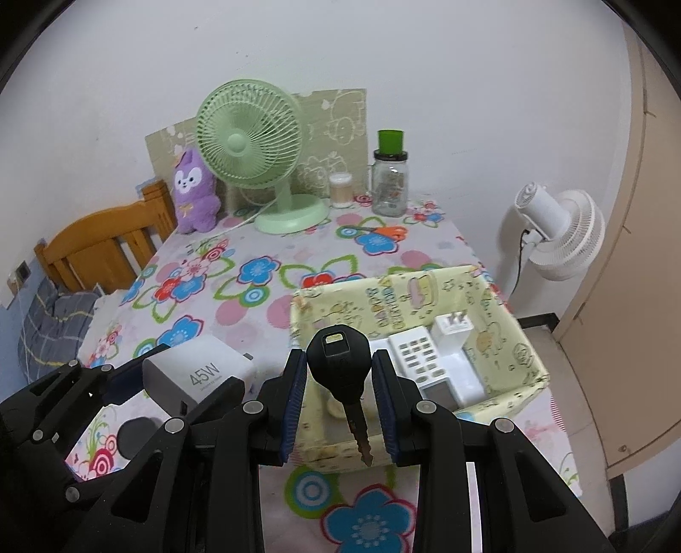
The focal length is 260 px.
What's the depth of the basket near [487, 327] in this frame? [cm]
22.9
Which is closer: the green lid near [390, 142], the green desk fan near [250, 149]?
green desk fan
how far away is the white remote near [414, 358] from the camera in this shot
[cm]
25.9
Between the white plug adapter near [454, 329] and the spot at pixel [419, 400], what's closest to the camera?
spot at pixel [419, 400]
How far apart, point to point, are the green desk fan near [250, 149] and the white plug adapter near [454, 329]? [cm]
39.8
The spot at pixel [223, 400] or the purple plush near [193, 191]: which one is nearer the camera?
spot at pixel [223, 400]
